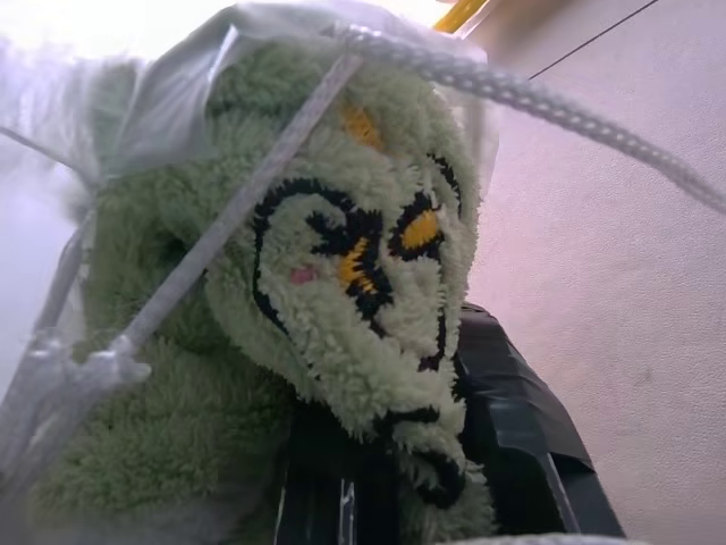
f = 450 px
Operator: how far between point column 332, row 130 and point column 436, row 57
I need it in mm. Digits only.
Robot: 18
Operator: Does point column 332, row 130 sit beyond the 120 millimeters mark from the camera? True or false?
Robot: False.
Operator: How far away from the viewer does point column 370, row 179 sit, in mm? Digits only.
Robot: 59
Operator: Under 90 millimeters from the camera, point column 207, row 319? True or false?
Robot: True.
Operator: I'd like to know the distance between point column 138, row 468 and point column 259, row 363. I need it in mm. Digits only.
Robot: 24
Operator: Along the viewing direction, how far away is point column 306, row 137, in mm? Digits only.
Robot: 59
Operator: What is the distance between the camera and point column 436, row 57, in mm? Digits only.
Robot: 61
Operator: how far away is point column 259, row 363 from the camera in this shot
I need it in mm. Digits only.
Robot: 61
